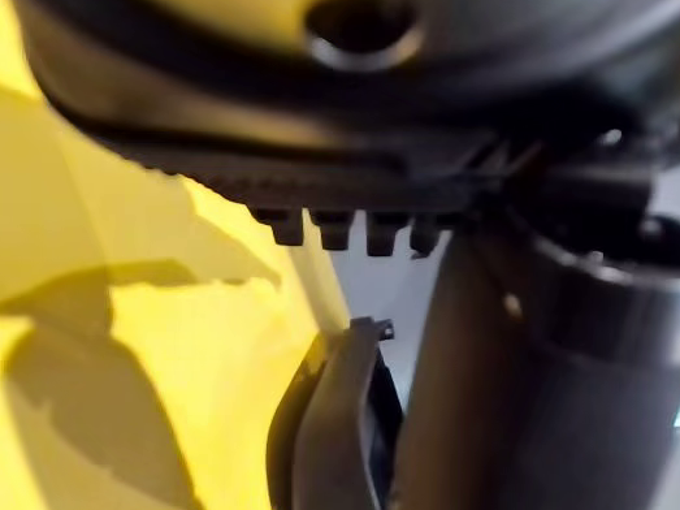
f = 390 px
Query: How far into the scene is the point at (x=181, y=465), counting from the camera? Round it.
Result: I'd estimate 11 centimetres.
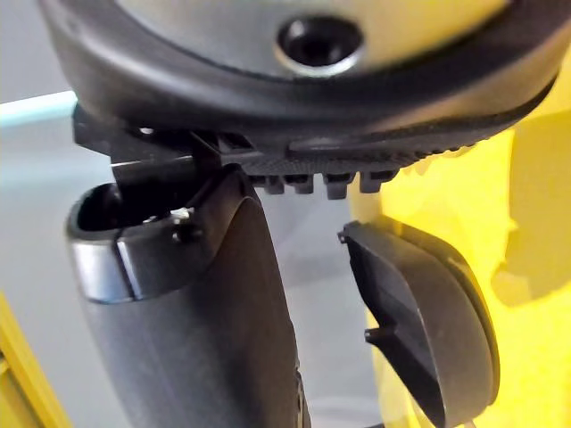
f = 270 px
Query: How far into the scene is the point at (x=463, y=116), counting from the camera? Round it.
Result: I'd estimate 6 centimetres.
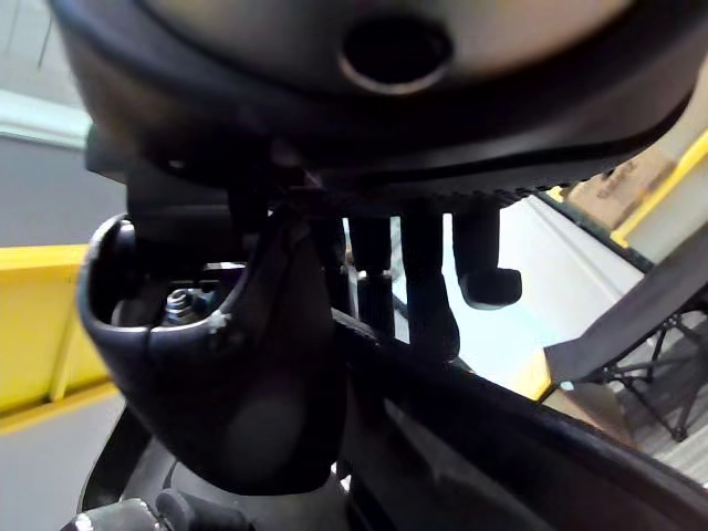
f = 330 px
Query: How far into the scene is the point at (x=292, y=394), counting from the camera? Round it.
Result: I'd estimate 7 centimetres.
